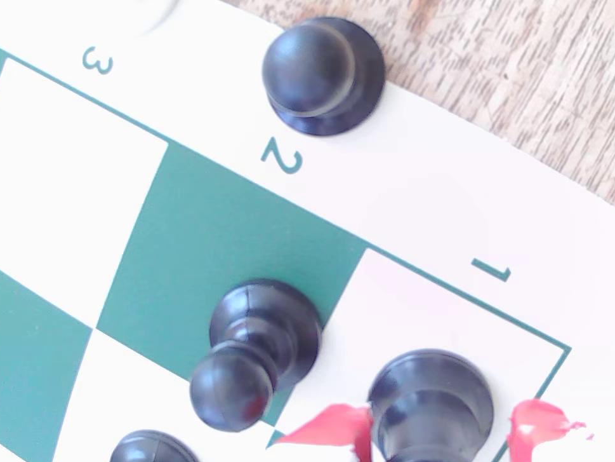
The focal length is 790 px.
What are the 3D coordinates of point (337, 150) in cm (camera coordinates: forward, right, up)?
(12.3, 0.5, 1.3)

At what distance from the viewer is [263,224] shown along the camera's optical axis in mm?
127

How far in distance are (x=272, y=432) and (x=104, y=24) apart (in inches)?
3.01

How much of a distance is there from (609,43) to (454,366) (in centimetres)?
5.8

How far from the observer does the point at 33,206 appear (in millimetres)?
133

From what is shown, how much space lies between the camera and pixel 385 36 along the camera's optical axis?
0.119 metres

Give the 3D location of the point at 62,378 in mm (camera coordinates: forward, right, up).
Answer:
(139, -48, -27)

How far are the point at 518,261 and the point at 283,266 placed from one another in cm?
3.8

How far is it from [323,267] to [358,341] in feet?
0.044

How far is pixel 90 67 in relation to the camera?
12.7 cm

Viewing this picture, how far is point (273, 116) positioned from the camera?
123 mm

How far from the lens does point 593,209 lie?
118 mm

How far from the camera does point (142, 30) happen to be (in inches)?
4.82

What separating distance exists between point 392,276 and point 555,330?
2.8 centimetres

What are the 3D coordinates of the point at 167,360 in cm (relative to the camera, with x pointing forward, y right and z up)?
(13.4, -2.5, -2.2)

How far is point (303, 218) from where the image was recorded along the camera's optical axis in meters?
0.126

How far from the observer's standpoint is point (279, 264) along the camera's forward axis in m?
0.128
